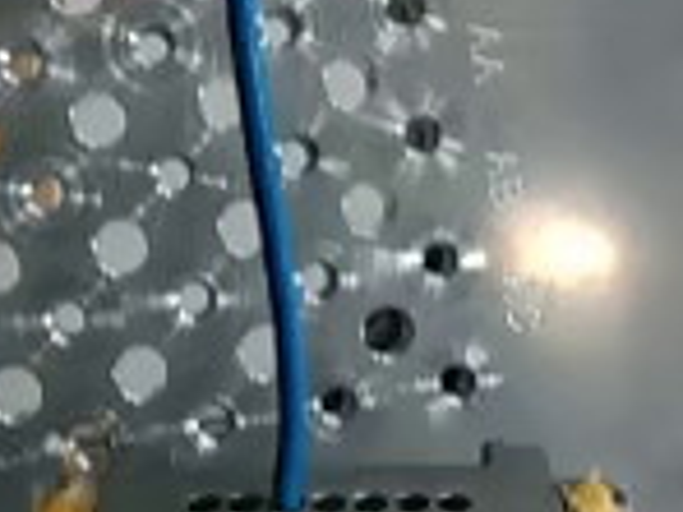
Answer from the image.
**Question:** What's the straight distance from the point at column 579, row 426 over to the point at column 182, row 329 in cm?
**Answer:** 6.7 cm

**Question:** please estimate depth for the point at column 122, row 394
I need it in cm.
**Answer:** 21.6 cm

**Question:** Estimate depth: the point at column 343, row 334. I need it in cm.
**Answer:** 22.1 cm

